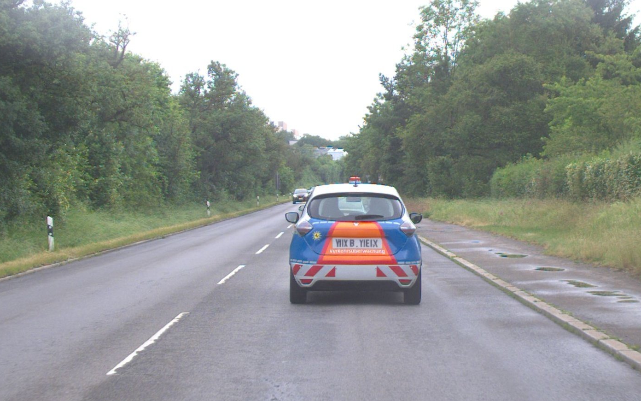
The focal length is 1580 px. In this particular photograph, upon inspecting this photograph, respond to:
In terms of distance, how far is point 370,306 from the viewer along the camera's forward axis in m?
19.9

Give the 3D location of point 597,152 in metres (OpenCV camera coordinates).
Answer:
(10.57, -1.82, 60.17)

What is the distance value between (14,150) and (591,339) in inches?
1217

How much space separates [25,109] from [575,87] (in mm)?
29644

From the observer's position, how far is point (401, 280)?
62.7 feet

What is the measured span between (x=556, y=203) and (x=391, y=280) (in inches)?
1558

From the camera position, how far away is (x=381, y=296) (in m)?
19.6

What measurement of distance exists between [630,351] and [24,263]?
20.7 m

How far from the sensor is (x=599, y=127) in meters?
68.6

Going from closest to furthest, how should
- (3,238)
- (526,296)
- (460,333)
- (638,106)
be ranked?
(460,333) → (526,296) → (3,238) → (638,106)

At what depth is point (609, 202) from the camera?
167 ft

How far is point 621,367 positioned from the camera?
13.5 meters

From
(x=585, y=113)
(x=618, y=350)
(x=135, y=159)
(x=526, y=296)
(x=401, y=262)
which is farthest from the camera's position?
(x=135, y=159)

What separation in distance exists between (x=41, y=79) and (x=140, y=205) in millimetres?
30936

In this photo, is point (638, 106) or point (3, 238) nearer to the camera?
point (3, 238)

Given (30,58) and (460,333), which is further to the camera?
(30,58)

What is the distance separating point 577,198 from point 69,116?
65.0 feet

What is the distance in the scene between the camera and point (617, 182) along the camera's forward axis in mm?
49664

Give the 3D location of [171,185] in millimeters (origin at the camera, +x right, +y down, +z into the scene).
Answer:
(-7317, -740, 77502)

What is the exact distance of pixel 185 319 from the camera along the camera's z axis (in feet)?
59.6

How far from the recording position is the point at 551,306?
19587mm

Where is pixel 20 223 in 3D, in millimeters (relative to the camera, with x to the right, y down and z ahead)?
(-8270, 624, 43711)

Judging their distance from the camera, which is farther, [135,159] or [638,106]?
[135,159]
